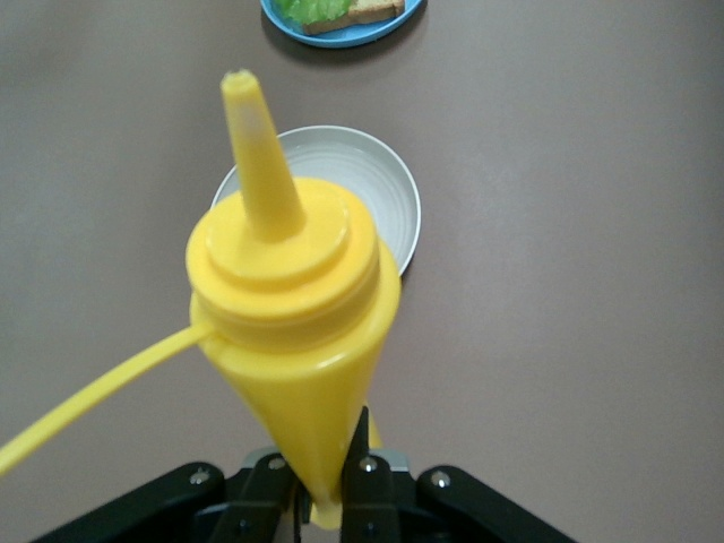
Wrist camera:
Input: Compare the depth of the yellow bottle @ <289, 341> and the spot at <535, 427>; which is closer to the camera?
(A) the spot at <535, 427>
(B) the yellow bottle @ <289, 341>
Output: (B) the yellow bottle @ <289, 341>
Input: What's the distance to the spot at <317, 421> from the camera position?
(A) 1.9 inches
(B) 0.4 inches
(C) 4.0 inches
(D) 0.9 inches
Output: (C) 4.0 inches
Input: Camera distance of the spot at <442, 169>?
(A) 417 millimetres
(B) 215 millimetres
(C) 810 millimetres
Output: (A) 417 millimetres
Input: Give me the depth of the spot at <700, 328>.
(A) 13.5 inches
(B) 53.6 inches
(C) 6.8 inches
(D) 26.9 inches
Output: (A) 13.5 inches
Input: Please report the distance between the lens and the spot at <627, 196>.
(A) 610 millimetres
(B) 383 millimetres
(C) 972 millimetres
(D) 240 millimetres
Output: (B) 383 millimetres
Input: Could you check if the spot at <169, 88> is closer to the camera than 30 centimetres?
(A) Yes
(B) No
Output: (B) No
